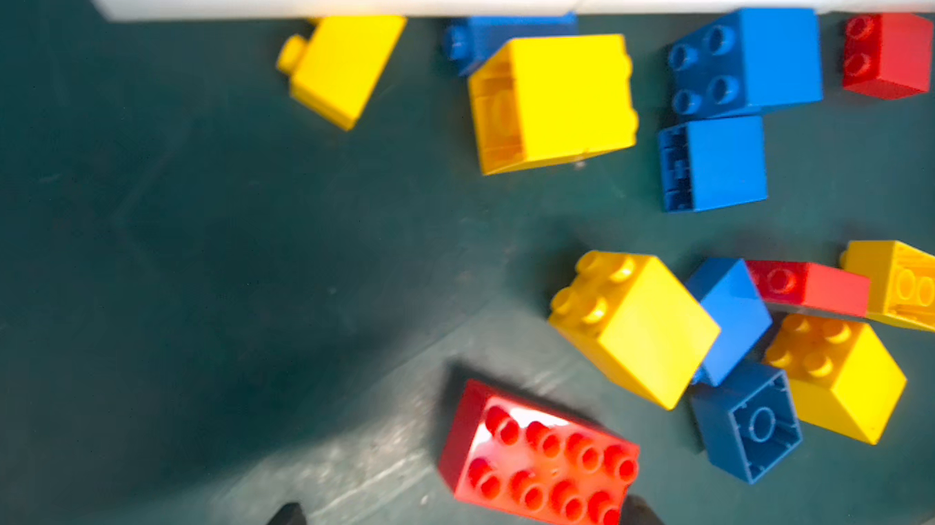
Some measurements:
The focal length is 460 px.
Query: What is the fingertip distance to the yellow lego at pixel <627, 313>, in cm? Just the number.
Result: 7.8
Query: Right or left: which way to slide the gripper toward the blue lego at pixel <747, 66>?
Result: right
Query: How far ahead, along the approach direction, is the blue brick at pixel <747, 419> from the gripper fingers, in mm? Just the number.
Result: 68
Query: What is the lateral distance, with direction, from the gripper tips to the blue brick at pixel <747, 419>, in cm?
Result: right 11.1
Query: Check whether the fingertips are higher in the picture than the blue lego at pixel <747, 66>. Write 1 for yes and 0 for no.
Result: 0
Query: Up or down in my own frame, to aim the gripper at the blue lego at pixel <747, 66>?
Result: up
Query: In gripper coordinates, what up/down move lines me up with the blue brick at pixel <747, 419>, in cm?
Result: down 5.0
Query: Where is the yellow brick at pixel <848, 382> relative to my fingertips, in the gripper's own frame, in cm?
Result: right 15.4, down 4.0, forward 7.7
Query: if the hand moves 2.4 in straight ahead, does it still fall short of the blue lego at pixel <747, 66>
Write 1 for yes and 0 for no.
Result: 1
